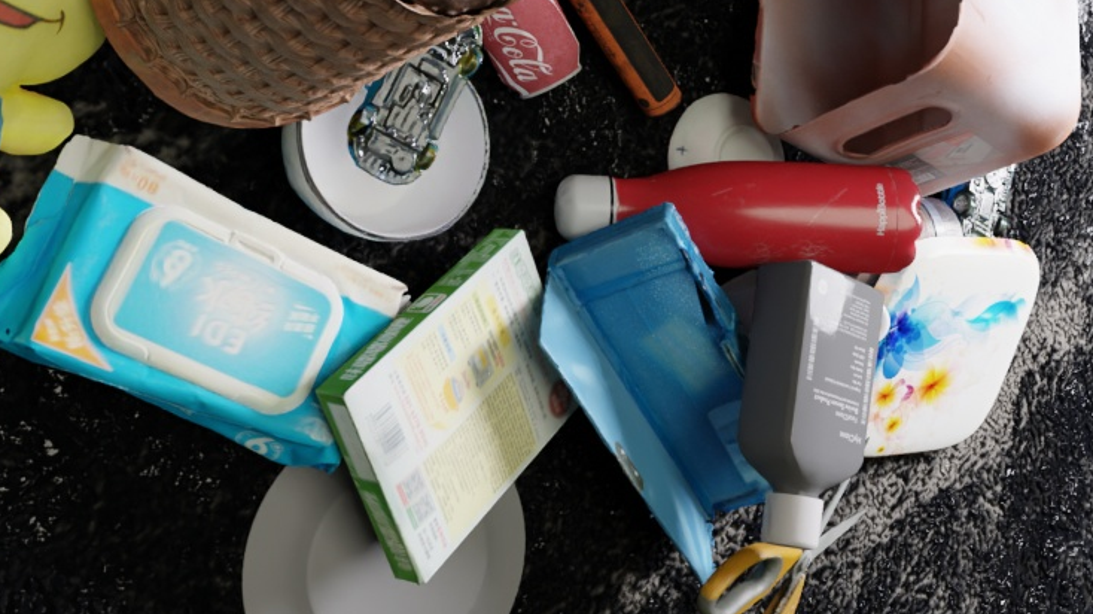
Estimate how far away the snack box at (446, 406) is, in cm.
79.0
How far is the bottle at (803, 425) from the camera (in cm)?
87.0
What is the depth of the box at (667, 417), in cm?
86.1
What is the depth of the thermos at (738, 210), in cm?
90.1
